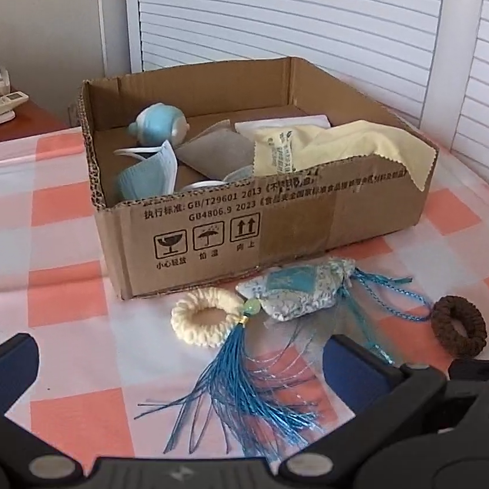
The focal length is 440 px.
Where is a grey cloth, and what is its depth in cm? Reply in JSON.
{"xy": [215, 154], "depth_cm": 36.6}
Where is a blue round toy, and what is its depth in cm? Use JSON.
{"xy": [157, 125], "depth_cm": 38.1}
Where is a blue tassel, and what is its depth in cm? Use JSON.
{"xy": [233, 398], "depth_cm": 22.7}
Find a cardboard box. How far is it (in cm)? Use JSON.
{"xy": [245, 240], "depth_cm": 27.9}
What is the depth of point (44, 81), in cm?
95.7
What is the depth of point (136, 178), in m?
0.32
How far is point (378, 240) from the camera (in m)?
0.32
